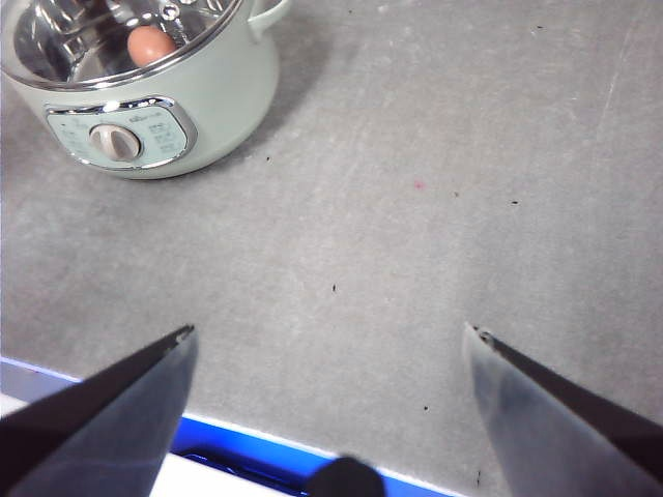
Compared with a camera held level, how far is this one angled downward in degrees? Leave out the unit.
62
